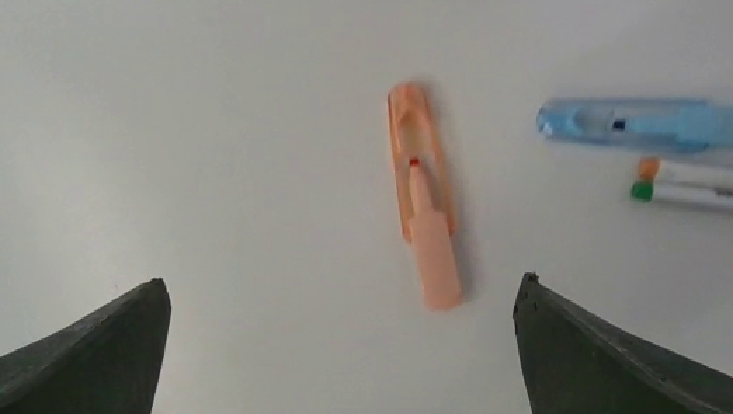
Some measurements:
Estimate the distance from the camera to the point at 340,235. 31.7cm from the camera.
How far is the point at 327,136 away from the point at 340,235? 5.4cm
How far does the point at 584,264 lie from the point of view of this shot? Its depth is about 30.8cm.
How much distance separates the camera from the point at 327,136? Looks like 32.7cm.
